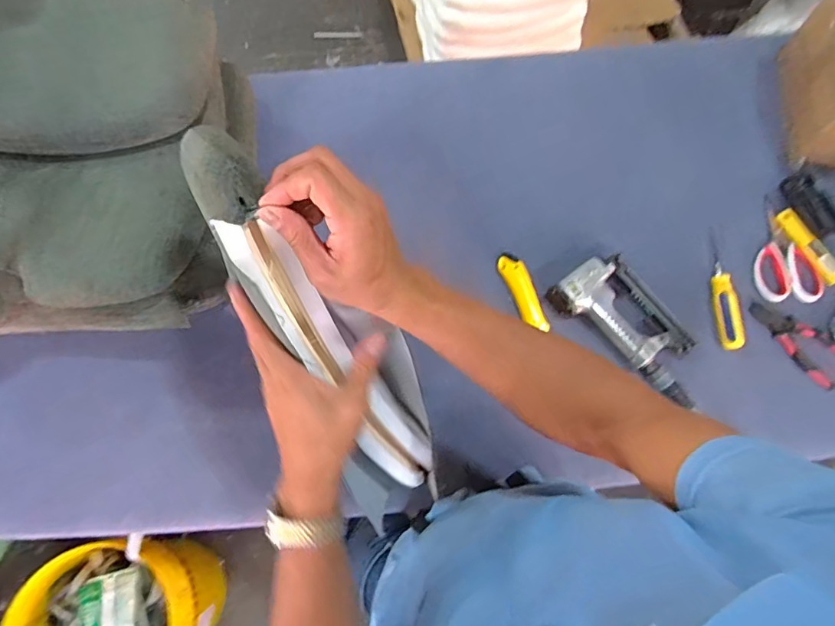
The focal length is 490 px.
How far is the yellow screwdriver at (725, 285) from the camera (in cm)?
73.4
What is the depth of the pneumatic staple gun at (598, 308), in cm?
71.9
